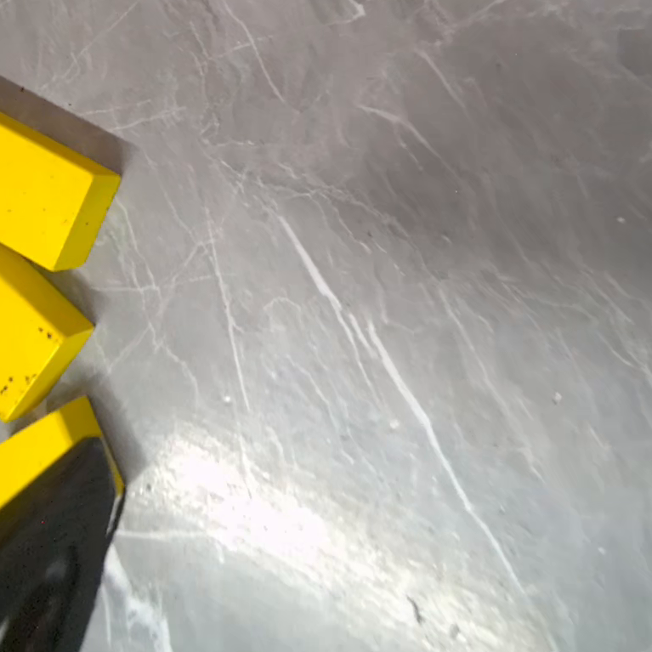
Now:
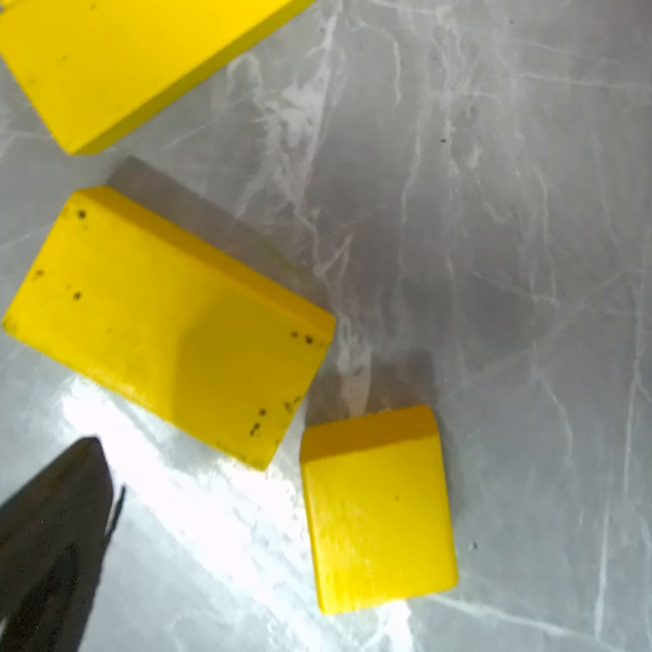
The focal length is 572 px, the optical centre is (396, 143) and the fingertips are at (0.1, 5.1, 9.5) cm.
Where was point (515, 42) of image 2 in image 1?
[76, 117]
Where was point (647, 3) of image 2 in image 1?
[158, 51]
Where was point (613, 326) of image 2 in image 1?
[202, 288]
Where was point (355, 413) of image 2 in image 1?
[37, 417]
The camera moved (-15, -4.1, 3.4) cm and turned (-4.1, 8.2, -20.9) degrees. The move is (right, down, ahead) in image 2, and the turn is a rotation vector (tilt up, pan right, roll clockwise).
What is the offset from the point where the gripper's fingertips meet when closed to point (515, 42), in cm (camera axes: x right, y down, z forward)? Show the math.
Match in image 1: (76, 117)
Lens distortion: small
Without the rotation = (76, 117) rotated by (4.1, -8.2, 20.9) degrees = (-3, -69)
Parallax in x = -3 - 515 = -518 px
Pixels from centre = -3 - 396 = -399 px
Depth = (focal length * move right - pixels from centre * move ahead) / parallax = (572 * (-15) - (-399) * 3.4) / (-518) = (-8580 - (-1356.6)) / (-518) = -7223.4 / (-518) = 13.9 cm
Right of the camera ≈ 2.9 cm
Down from the camera ≈ -2.3 cm
From the fingertips = (right, down, depth) - fingertips = (2.9, -2.3, 13.9) - (0.1, 5.1, 9.5) = (2.8, -7.4, 4.4) cm
Would closing now pinch that exact spot? no
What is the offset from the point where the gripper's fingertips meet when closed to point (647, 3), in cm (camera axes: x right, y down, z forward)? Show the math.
Match in image 1: (158, 51)
Lens distortion: small
Without the rotation = (158, 51) rotated by (4.1, -8.2, 20.9) degrees = (113, -101)
Parallax in x = 113 - 647 = -534 px
Pixels from centre = 113 - 396 = -283 px
Depth = (focal length * move right - pixels from centre * move ahead) / parallax = (572 * (-15) - (-283) * 3.4) / (-534) = (-8580 - (-962.2)) / (-534) = -7617.8 / (-534) = 14.3 cm
Right of the camera ≈ 6.3 cm
Down from the camera ≈ -3.3 cm
From the fingertips = (right, down, depth) - fingertips = (6.3, -3.3, 14.3) - (0.1, 5.1, 9.5) = (6.2, -8.4, 4.8) cm
Would closing now pinch that exact spot? no
